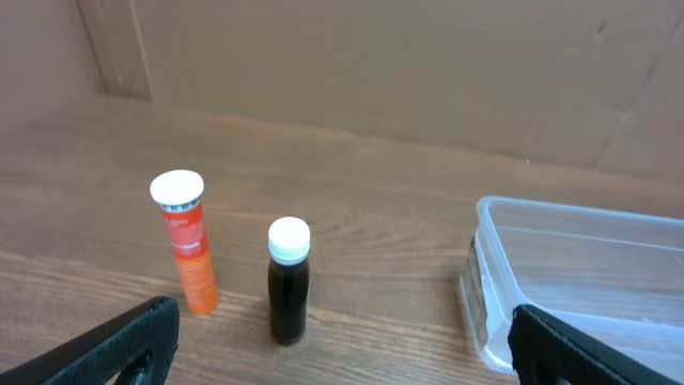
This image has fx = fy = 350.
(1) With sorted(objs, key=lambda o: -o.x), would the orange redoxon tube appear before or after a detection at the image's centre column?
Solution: after
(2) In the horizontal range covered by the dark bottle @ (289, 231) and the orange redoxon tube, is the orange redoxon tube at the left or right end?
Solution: left
